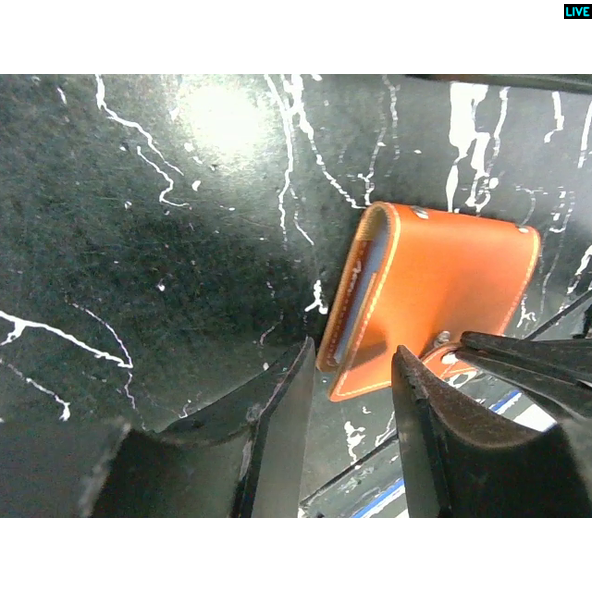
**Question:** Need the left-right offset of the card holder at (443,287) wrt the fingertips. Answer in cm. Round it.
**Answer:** right by 4 cm

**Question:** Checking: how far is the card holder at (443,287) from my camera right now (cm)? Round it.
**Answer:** 15 cm

